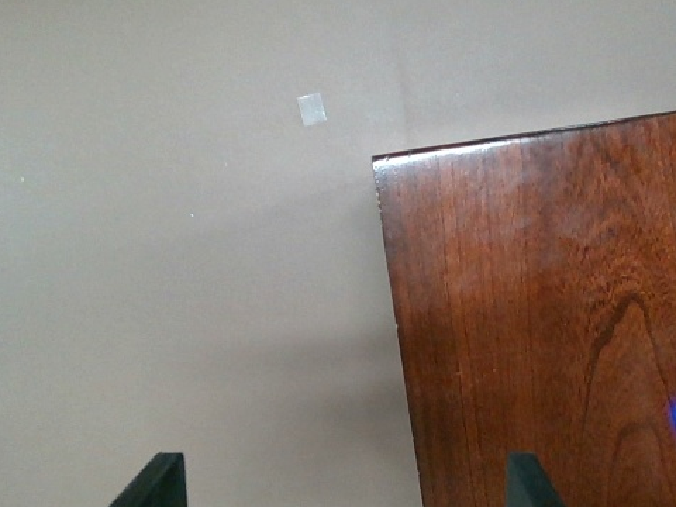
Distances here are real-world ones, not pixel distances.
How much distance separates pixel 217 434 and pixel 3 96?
0.42m

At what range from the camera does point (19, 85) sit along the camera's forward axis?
0.59m

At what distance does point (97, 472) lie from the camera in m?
0.62

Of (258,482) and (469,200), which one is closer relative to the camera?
(469,200)

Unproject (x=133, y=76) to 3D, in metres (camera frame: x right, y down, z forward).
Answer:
(-0.207, -0.179, 0.575)

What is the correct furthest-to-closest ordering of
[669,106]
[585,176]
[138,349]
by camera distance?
[138,349] → [669,106] → [585,176]

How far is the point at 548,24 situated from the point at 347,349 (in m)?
0.39

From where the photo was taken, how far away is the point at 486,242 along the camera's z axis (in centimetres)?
34.9

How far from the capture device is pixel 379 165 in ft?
1.15

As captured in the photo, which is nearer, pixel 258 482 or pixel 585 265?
pixel 585 265

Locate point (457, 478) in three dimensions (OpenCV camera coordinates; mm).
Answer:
(82, 154, 364)

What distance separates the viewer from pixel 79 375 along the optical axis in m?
0.61

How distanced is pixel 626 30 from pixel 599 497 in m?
0.44

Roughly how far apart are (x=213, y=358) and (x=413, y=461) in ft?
0.80

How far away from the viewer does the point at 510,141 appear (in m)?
0.34

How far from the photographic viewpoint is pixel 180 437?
23.90 inches

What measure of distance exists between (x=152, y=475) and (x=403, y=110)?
471 millimetres

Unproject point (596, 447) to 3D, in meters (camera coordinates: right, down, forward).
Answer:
(0.176, 0.132, 0.354)

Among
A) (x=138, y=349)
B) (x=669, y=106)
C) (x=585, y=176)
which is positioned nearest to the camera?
(x=585, y=176)

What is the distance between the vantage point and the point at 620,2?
1.707ft

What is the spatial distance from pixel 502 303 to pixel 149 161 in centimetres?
40.0

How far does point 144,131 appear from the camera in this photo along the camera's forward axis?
0.58m
